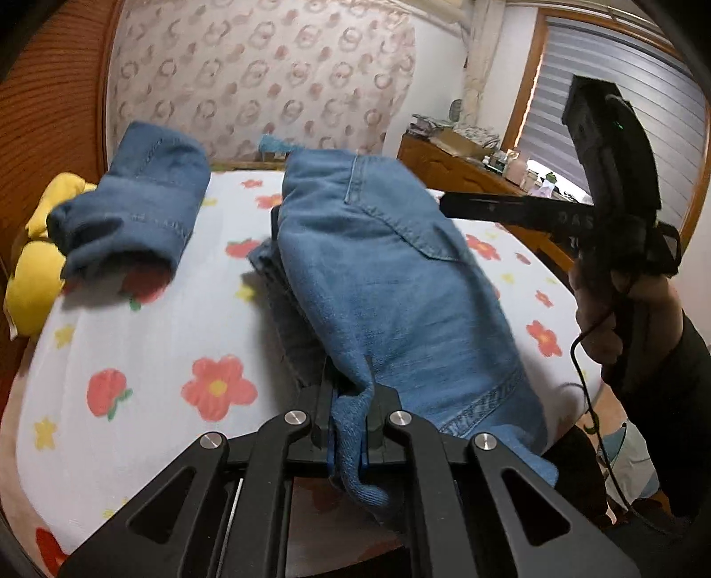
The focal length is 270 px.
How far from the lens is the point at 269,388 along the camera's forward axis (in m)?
0.146

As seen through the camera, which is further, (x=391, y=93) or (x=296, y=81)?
(x=391, y=93)

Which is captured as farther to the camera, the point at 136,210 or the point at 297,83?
the point at 297,83

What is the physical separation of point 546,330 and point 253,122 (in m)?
2.007

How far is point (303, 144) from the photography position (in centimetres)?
176.9

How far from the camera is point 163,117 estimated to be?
4.088 ft

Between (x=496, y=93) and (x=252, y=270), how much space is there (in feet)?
7.618

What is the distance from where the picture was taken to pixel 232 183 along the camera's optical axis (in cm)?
34.6

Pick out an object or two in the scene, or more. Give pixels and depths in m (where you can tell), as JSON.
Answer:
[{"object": "blue jeans", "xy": [387, 285]}, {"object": "yellow plush toy", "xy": [33, 285]}, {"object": "white bedsheet", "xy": [147, 347], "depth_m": 0.140}]

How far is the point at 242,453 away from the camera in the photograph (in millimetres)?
64

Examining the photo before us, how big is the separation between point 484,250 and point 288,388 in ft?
1.117

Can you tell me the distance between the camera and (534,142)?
1371 mm

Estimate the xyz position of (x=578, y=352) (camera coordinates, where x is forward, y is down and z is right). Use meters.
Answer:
(0.238, 0.064, 0.275)

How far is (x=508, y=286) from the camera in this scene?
0.991ft

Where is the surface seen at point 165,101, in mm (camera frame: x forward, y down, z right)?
(1175, -1340, -1240)

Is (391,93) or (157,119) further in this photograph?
(391,93)

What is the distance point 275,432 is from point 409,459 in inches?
1.48

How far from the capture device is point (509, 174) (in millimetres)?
1414
